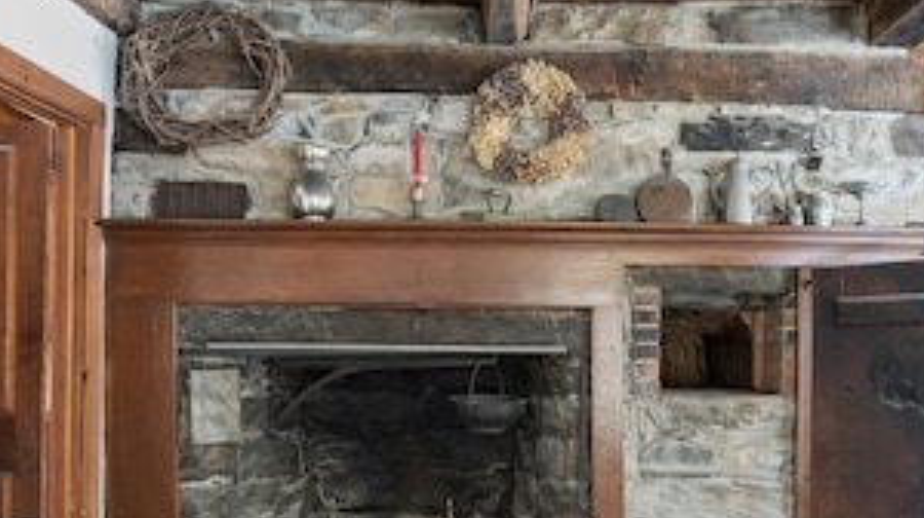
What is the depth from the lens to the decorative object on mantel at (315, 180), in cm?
313.1
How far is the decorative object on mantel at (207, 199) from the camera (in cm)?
317.2
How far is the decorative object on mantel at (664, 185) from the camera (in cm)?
317.0
